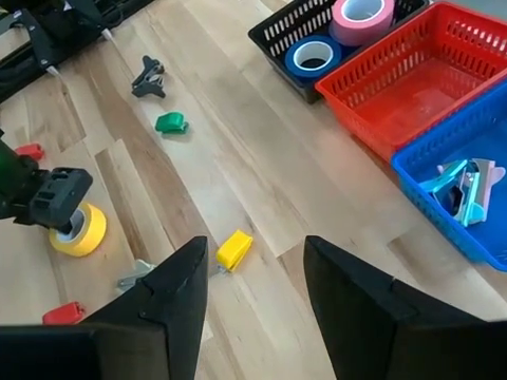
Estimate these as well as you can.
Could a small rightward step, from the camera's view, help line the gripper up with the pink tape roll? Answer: yes
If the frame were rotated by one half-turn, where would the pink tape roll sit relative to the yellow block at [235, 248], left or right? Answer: left
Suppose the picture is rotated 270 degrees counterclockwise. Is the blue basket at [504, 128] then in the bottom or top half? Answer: bottom
